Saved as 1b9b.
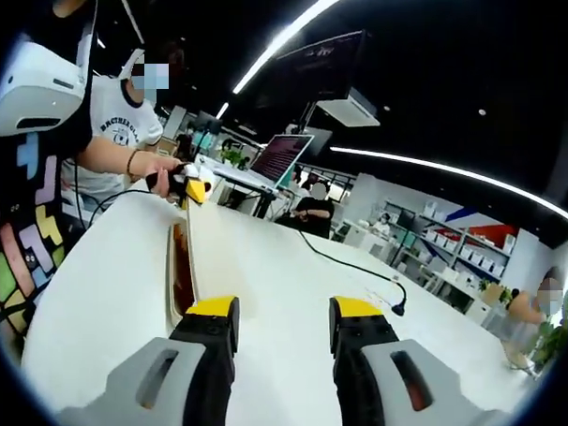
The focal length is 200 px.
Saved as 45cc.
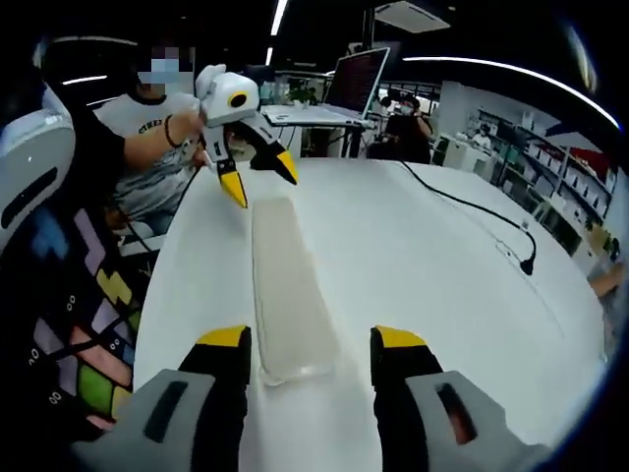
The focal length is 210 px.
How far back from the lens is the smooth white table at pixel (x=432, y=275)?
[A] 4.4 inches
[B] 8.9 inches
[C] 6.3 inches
B
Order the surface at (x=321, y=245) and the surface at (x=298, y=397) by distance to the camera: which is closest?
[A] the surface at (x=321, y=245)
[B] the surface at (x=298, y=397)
B
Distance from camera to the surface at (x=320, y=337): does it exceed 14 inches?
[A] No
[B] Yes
A
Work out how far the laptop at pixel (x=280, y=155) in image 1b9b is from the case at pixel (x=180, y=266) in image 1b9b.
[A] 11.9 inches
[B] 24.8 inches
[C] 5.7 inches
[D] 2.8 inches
B
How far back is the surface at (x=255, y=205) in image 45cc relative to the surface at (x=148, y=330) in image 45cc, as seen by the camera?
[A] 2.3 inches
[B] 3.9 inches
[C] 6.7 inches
C
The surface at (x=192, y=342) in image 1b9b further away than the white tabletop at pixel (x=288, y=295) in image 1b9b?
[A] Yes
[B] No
B
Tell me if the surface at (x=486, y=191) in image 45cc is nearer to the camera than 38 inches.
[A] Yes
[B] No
A
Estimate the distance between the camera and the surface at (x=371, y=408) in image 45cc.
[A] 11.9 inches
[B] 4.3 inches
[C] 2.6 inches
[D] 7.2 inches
B
